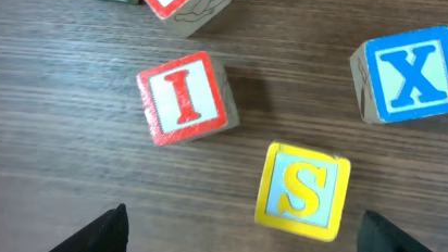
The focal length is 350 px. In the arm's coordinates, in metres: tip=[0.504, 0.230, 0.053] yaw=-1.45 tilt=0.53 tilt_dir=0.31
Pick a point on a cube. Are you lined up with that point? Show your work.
Cube: pixel (300, 203)
Going straight down, the gripper lands at: (252, 202)
Offset right in the image ~ 0.017 m
Offset up in the image ~ 0.000 m
Image right, in the arm's axes = (cos(yaw), sin(yaw)) = (cos(-1.45), sin(-1.45)) = (0.121, -0.993)
Image up, in the arm's axes = (-sin(yaw), cos(yaw)) = (0.993, 0.121)
Move = offset right * image right + offset up * image up = 0.017 * (0.121, -0.993) + 0.000 * (0.993, 0.121) = (0.002, -0.017) m
Goal = tip + move = (0.504, 0.230) + (0.002, -0.017) = (0.506, 0.213) m
Distance to move = sqrt(0.002**2 + (-0.017)**2) = 0.017 m
Lined up (within 0.02 m)? 0.017 < 0.02, so yes
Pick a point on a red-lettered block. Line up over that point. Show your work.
Red-lettered block: pixel (191, 111)
Going straight down, the gripper lands at: (252, 202)
Offset right in the image ~ -0.023 m
Offset up in the image ~ 0.033 m
Image right, in the arm's axes = (cos(yaw), sin(yaw)) = (cos(-1.45), sin(-1.45)) = (0.121, -0.993)
Image up, in the arm's axes = (-sin(yaw), cos(yaw)) = (0.993, 0.121)
Move = offset right * image right + offset up * image up = -0.023 * (0.121, -0.993) + 0.033 * (0.993, 0.121) = (0.030, 0.027) m
Goal = tip + move = (0.504, 0.230) + (0.030, 0.027) = (0.534, 0.257) m
Distance to move = sqrt(0.030**2 + 0.027**2) = 0.040 m
Lined up to begin with (within 0.02 m)? 0.040 >= 0.02, so no
